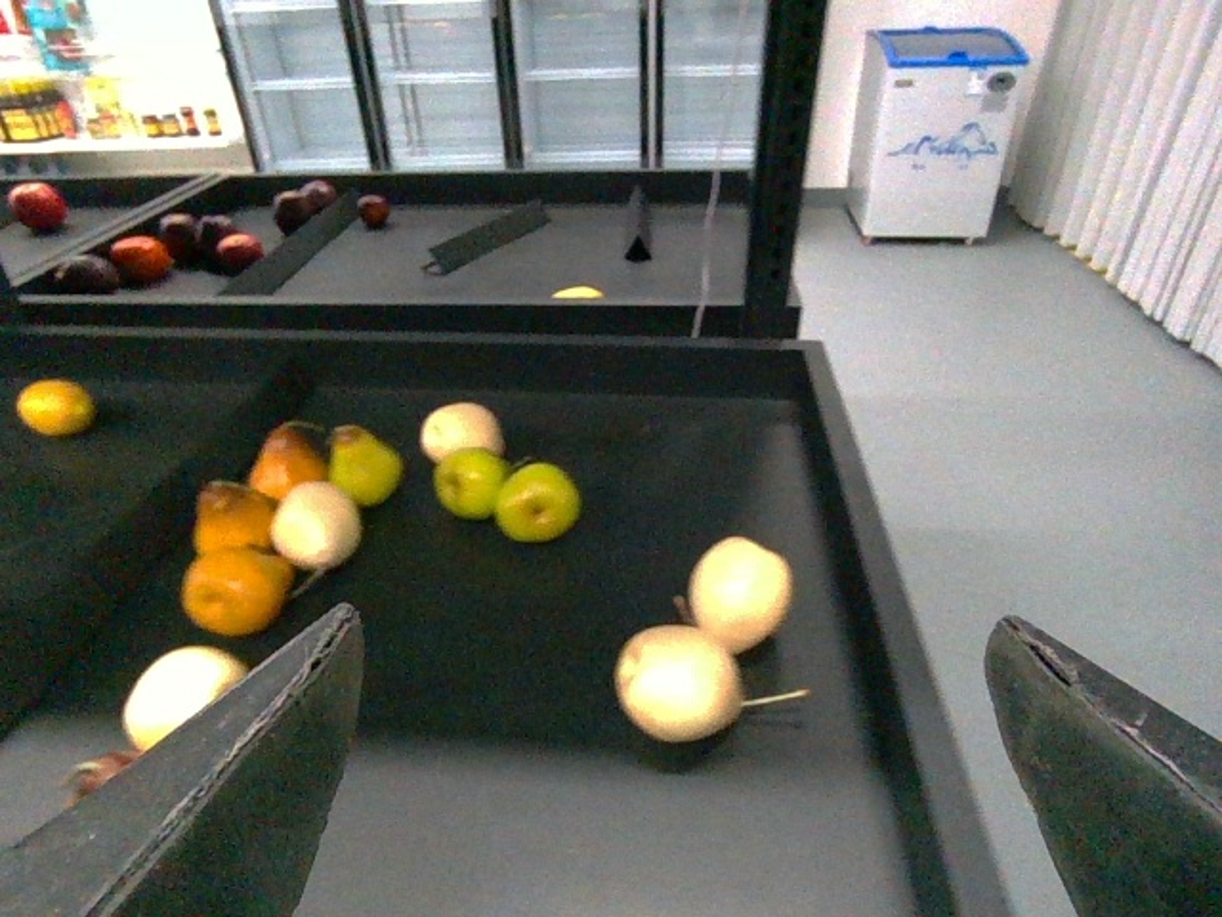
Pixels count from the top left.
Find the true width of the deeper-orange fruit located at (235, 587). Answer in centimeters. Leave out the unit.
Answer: 8.3
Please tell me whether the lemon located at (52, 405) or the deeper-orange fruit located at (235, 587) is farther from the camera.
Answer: lemon
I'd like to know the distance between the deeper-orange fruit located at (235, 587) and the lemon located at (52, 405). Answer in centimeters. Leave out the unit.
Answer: 45.2
